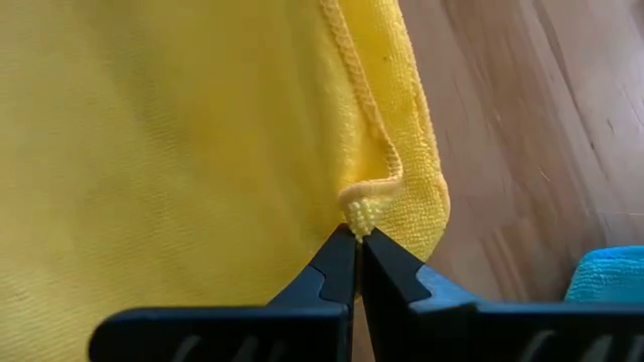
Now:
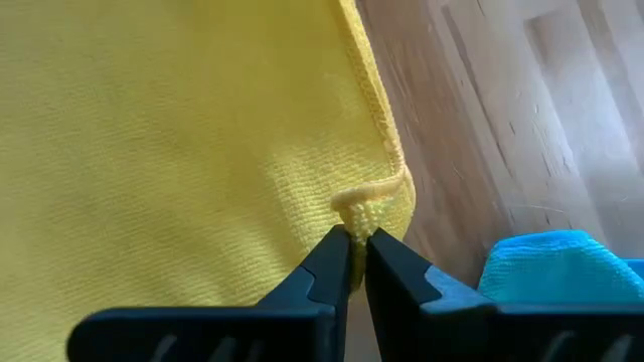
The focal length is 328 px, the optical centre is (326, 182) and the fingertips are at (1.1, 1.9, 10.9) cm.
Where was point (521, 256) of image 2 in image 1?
[620, 270]
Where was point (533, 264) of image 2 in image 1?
[635, 280]
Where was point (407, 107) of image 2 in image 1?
[488, 104]
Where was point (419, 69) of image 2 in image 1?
[503, 64]
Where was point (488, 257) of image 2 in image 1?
[577, 268]
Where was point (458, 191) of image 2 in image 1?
[544, 195]
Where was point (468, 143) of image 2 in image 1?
[557, 143]
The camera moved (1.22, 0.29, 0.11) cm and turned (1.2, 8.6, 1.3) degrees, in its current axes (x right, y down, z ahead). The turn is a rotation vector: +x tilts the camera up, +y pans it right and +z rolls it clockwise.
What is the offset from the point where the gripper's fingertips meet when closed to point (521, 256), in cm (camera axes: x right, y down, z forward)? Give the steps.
Same point in image 1: (620, 270)
Lens distortion: small
Without the rotation = (620, 270) rotated by (-1.2, -8.6, -1.3) degrees = (544, 262)
Parallax in x = 544 - 521 = 23 px
Pixels from centre = 544 - 326 = 218 px
Depth = (focal length * move right - pixels from centre * move ahead) / parallax = (328 * 1.22 - 218 * 0.11) / 23 = (400.16 - 23.98) / 23 = 376.18 / 23 = 16.4 cm
Right of the camera: about 9.9 cm
Down from the camera: about 3.8 cm
Offset = (right, down, depth) - fingertips = (9.9, 3.8, 16.4) - (1.1, 1.9, 10.9) = (8.8, 1.9, 5.5) cm
Between the fingers? no
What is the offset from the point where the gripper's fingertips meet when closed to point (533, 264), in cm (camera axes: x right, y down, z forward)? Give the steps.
Same point in image 1: (635, 280)
Lens distortion: small
Without the rotation = (635, 280) rotated by (-1.2, -8.6, -1.3) degrees = (556, 270)
Parallax in x = 556 - 533 = 23 px
Pixels from centre = 556 - 326 = 230 px
Depth = (focal length * move right - pixels from centre * move ahead) / parallax = (328 * 1.22 - 230 * 0.11) / 23 = (400.16 - 25.3) / 23 = 374.86 / 23 = 16.3 cm
Right of the camera: about 10.4 cm
Down from the camera: about 4.2 cm
Offset = (right, down, depth) - fingertips = (10.4, 4.2, 16.3) - (1.1, 1.9, 10.9) = (9.3, 2.3, 5.4) cm
Between the fingers? no
